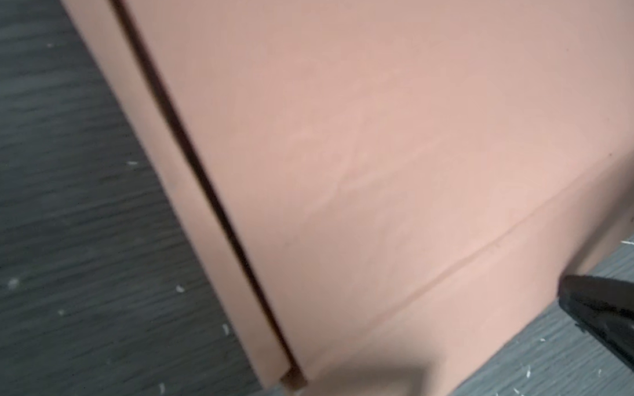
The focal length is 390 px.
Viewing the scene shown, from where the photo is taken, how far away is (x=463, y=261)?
90 mm

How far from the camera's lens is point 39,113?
4.08 inches

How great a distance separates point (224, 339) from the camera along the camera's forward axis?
0.118 meters

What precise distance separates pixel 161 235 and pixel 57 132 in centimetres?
3.3

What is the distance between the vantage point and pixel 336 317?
0.080 meters

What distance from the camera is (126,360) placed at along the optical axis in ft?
0.365

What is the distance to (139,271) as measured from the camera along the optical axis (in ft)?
0.364

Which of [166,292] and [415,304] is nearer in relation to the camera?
[415,304]

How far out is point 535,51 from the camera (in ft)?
0.313

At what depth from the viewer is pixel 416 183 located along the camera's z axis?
85 millimetres

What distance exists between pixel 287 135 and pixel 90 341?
3.02 inches

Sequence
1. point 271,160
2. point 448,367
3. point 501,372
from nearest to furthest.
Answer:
1. point 271,160
2. point 448,367
3. point 501,372

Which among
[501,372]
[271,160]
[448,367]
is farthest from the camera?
[501,372]

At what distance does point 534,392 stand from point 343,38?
0.538 ft

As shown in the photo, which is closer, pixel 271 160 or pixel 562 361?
pixel 271 160

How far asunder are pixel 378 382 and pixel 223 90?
0.220ft

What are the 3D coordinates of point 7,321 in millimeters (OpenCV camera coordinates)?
(-72, 28, 104)

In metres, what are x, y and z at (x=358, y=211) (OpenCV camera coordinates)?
(0.009, 0.003, 0.080)

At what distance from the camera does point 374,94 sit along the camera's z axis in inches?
3.19

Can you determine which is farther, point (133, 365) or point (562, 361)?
point (562, 361)

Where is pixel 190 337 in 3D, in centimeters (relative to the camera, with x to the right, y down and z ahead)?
(-3.5, 3.7, 11.6)

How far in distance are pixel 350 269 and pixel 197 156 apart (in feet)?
0.117
